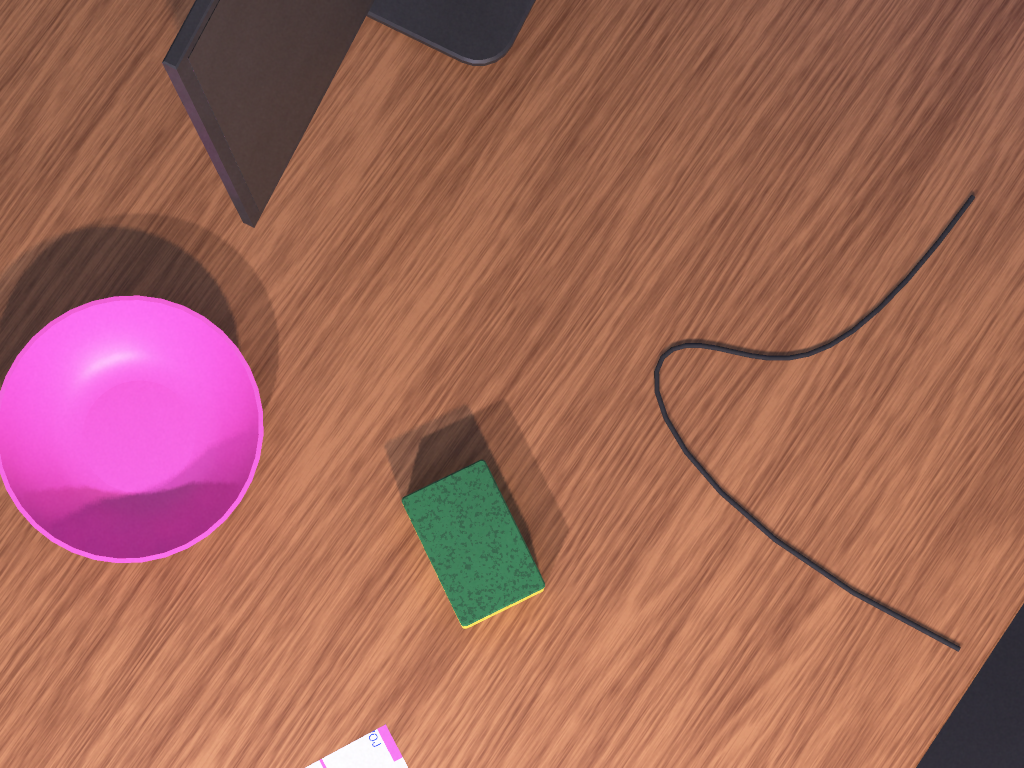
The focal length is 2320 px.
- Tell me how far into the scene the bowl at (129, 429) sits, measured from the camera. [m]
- 1.5 m
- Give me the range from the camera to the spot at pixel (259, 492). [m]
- 1.5 m
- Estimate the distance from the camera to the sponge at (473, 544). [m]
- 1.5 m
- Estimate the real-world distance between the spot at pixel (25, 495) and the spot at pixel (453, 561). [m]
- 0.3 m
